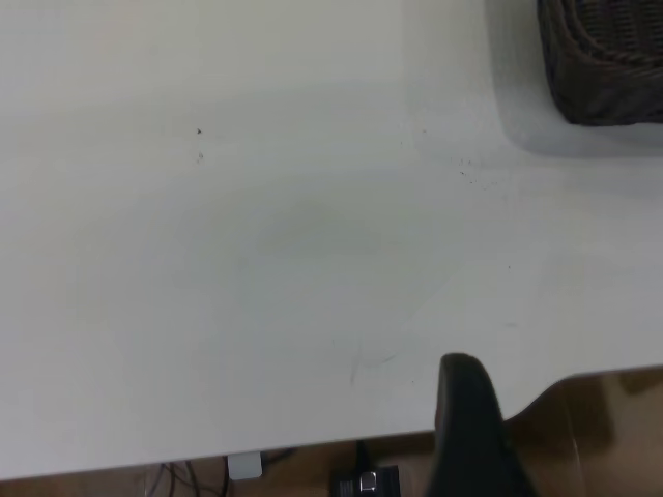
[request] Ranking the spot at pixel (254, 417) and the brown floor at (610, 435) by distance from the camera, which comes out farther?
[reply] the brown floor at (610, 435)
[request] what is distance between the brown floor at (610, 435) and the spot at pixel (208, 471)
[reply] 77.5 centimetres
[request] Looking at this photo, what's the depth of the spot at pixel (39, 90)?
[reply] 49.1 centimetres
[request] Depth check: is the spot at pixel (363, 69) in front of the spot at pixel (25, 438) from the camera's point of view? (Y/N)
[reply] N
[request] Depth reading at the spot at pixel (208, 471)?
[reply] 120.8 centimetres
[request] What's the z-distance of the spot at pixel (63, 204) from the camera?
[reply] 45.7 centimetres
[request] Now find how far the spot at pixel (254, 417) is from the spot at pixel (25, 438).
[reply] 14.3 centimetres
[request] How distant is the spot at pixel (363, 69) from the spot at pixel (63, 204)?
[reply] 24.4 centimetres
